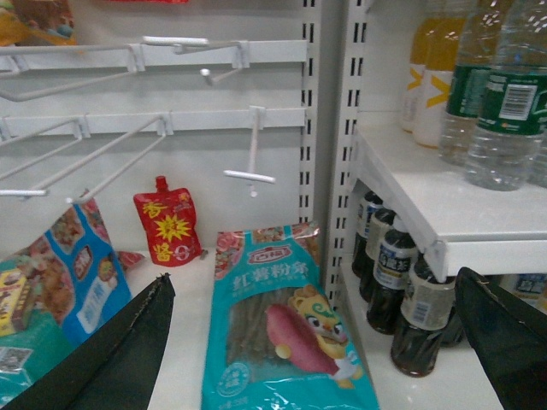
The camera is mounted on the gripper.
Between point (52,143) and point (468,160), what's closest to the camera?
Point (468,160).
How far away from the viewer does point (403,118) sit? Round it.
0.54 m.
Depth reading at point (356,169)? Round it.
0.58 m.
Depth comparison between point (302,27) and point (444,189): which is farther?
Point (302,27).
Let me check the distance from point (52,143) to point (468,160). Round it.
0.61 m.
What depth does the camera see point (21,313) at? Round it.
0.44 m.
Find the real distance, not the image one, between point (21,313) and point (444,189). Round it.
0.53 m.
